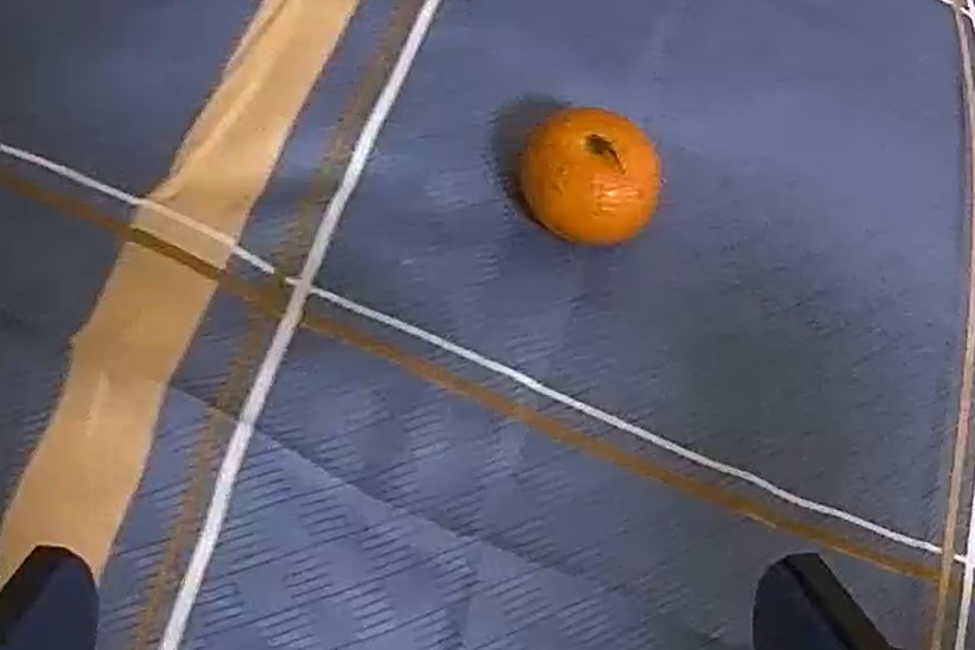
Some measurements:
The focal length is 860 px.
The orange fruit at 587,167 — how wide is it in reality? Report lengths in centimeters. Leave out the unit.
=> 3.6
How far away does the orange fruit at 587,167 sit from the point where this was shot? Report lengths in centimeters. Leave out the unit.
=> 20.5
